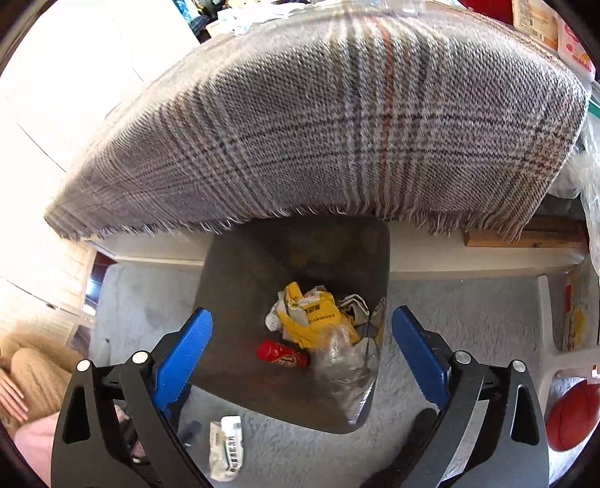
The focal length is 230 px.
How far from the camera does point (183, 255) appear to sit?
50.3 centimetres

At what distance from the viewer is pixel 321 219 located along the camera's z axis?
0.233m

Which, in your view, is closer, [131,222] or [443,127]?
[443,127]

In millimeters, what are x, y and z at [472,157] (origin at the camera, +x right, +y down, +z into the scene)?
(108, -56, 107)

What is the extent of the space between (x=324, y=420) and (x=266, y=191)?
0.644ft

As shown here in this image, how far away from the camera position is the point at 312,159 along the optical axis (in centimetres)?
14.4

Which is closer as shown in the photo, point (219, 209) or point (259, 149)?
point (259, 149)

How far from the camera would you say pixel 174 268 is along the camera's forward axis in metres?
0.562

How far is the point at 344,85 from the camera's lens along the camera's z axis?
0.296 ft

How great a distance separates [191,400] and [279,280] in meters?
0.362

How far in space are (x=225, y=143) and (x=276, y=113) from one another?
4.4 cm

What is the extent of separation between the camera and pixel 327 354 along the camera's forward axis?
283mm

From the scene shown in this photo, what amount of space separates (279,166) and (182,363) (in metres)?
0.133

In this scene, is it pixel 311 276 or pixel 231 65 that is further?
pixel 311 276

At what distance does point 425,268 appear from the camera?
13.52 inches

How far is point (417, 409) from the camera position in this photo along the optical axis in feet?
0.915

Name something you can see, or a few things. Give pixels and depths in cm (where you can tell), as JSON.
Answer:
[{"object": "red can", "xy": [283, 355], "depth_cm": 33.2}, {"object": "yellow wrapper", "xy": [315, 319], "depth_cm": 31.0}, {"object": "orange ball", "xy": [572, 417]}, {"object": "carton", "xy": [227, 447]}, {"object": "bin", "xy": [244, 300], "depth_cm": 30.2}, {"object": "plaid fringed blanket", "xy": [319, 131], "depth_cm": 12.1}]

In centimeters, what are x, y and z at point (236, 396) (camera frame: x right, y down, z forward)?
(-6.0, 14.2, 18.0)
